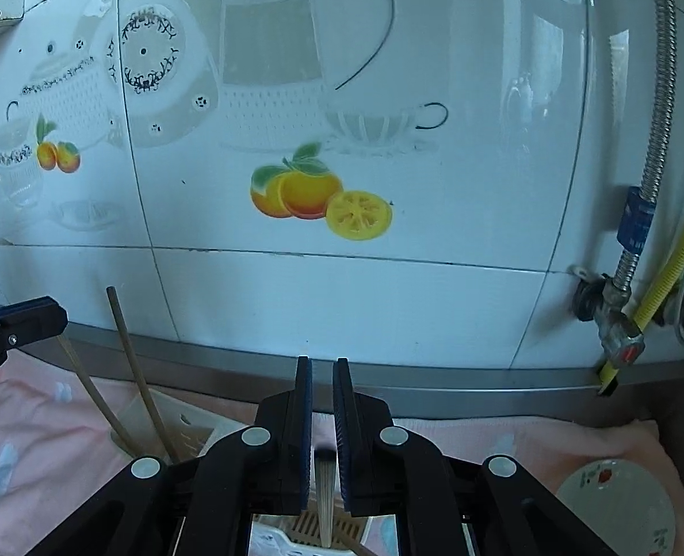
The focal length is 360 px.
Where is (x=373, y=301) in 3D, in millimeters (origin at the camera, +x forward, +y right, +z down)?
(282, 25, 19)

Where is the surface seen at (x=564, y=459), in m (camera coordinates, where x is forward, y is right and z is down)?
(0.292, 0.245, 0.194)

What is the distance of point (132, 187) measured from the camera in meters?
0.244

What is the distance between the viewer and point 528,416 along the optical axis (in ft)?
0.992

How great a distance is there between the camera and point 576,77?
0.171 m

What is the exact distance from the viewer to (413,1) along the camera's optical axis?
162mm

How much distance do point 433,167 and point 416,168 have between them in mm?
12

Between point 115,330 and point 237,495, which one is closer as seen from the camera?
point 237,495

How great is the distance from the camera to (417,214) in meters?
0.240

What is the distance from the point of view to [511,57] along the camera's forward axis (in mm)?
173

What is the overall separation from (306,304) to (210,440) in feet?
0.440

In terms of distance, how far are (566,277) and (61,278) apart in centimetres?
50.4

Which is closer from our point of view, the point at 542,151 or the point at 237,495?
the point at 237,495

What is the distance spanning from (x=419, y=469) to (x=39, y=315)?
193 millimetres

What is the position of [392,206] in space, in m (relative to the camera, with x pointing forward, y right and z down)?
(0.238, 0.035, -0.049)

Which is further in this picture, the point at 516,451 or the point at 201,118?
the point at 516,451

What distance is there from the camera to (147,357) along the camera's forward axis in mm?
317

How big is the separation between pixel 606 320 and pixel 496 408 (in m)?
0.136

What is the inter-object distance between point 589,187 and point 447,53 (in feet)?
0.464

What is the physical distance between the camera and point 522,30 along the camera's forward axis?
16.2 cm

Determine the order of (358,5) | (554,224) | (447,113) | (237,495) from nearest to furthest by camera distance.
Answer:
1. (237,495)
2. (358,5)
3. (447,113)
4. (554,224)

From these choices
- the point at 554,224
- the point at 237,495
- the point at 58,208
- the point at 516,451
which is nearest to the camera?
the point at 237,495

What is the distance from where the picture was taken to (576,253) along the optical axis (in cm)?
24.0
